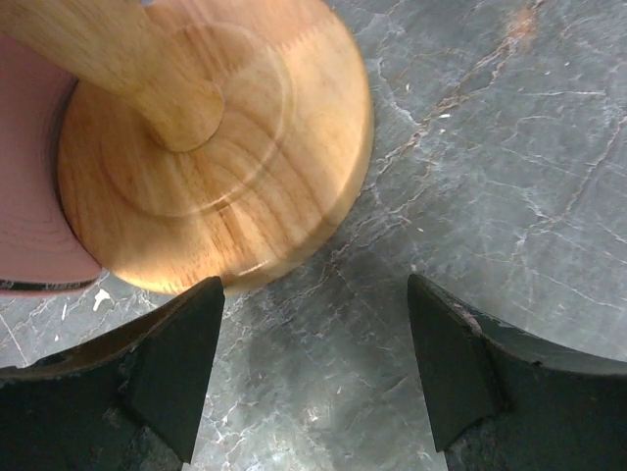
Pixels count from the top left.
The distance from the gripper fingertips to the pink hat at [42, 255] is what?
105 millimeters, roughly.
